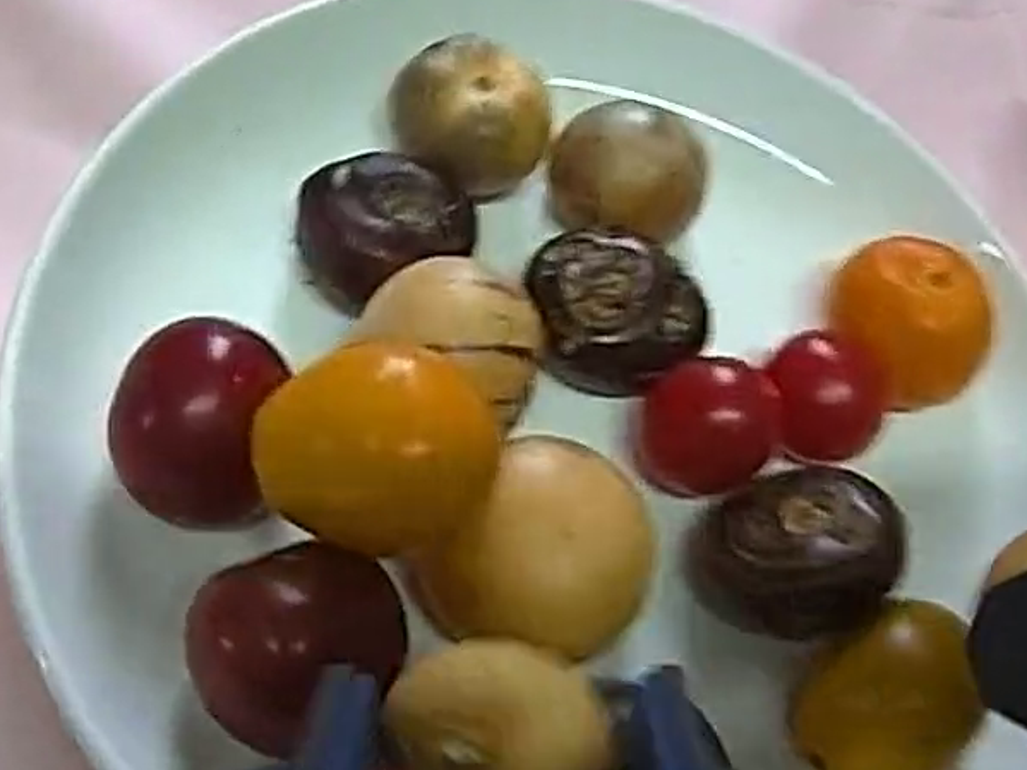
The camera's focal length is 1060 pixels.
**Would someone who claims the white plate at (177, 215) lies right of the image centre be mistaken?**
yes

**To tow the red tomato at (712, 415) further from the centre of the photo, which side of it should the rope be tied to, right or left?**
right

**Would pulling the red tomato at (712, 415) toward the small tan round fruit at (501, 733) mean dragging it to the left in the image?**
yes

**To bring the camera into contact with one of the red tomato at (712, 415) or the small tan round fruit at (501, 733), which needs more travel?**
the red tomato

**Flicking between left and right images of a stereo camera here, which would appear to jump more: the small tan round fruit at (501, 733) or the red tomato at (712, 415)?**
the small tan round fruit

